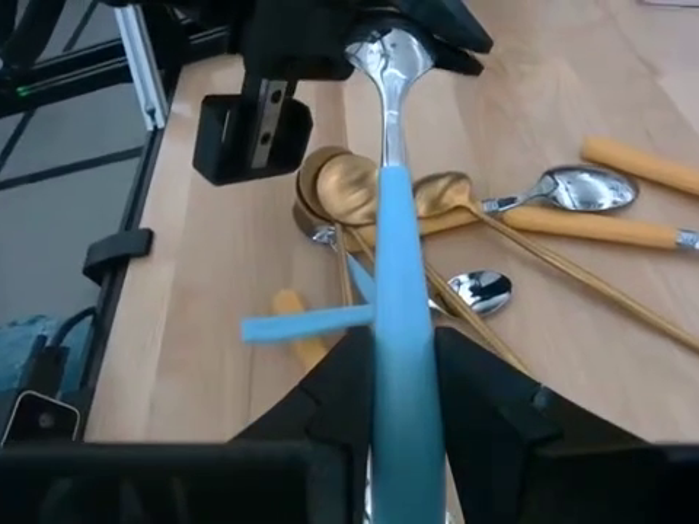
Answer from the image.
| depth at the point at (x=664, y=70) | 342 millimeters. |
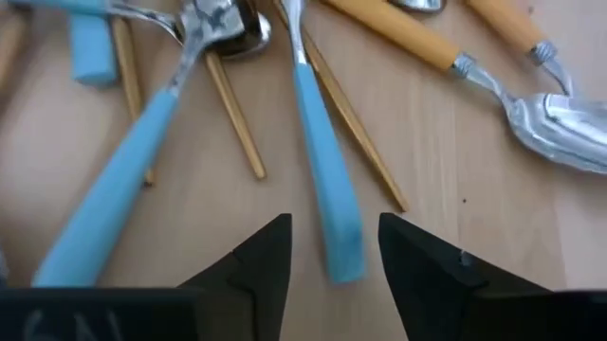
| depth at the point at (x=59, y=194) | 111 millimeters. |
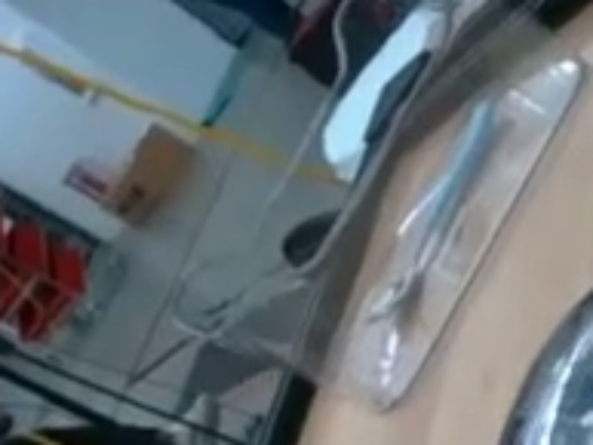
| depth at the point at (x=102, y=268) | 5363 millimeters. |
